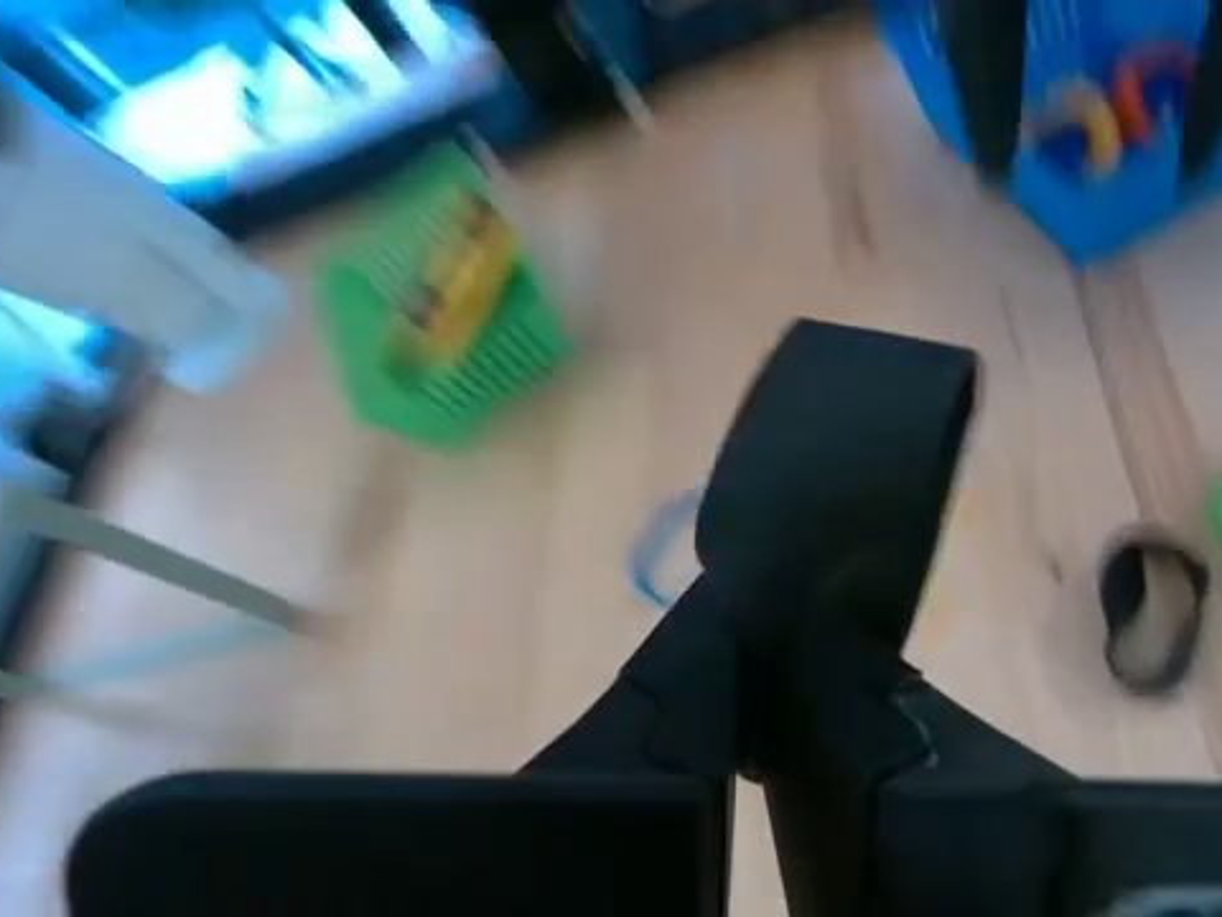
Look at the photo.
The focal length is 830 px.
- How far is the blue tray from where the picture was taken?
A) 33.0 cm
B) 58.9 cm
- A)
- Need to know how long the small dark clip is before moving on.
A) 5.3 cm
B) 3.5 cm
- A)
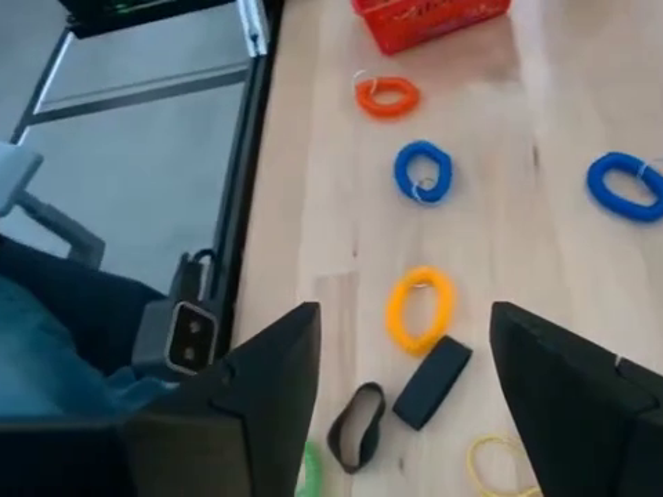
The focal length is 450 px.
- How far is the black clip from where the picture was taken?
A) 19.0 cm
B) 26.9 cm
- B)
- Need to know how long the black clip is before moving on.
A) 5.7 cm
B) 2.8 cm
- A)
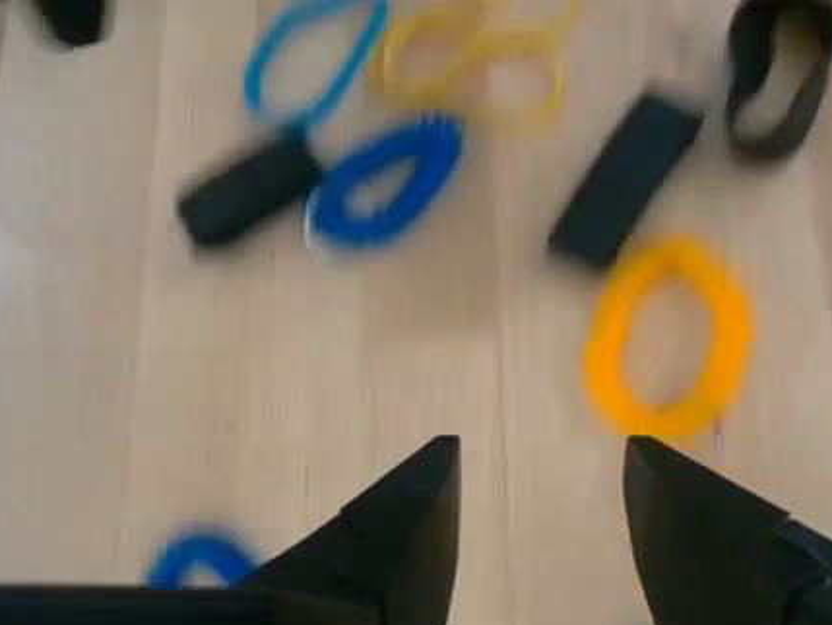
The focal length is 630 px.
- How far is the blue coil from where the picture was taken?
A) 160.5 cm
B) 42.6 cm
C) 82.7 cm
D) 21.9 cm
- D)
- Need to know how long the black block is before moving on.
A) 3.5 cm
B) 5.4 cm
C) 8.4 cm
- B)
